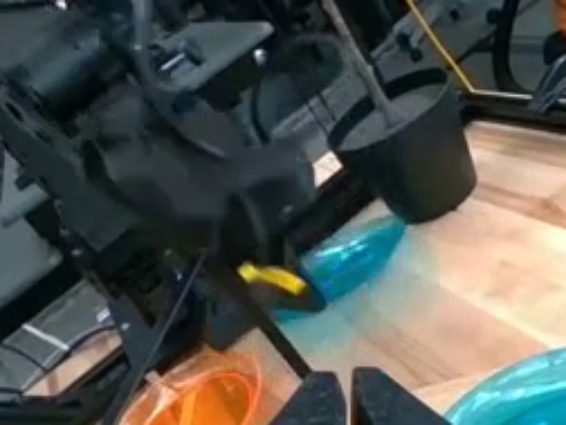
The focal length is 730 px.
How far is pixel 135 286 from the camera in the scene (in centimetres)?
68.7

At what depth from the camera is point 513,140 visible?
0.70m

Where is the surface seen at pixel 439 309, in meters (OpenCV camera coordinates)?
(0.119, 0.074, 0.551)

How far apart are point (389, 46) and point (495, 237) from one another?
3185 mm

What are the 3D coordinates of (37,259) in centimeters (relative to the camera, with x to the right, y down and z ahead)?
(-35.9, 7.0, 105.8)

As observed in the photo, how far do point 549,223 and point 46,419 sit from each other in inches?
19.49

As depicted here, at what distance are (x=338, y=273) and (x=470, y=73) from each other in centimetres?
278.5

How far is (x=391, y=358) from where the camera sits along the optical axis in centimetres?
53.2

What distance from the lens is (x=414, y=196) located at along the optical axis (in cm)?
64.7

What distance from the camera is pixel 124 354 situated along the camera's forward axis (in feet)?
2.49

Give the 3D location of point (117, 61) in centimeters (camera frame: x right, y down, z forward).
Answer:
(-10.1, -9.1, 45.4)

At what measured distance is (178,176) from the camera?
41.6cm

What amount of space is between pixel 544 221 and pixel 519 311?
9.9 centimetres

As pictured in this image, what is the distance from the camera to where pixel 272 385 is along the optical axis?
1.922ft

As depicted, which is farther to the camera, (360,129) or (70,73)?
(360,129)

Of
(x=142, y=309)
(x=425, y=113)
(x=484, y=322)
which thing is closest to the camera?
(x=484, y=322)

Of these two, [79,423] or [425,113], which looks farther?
[79,423]

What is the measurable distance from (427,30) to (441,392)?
3.31m

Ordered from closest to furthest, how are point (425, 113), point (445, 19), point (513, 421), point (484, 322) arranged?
point (513, 421), point (484, 322), point (425, 113), point (445, 19)

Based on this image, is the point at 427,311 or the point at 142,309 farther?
the point at 142,309

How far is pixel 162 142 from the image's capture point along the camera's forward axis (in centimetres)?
41.1

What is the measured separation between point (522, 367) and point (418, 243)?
0.892 feet

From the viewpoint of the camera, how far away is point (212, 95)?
1.05 metres
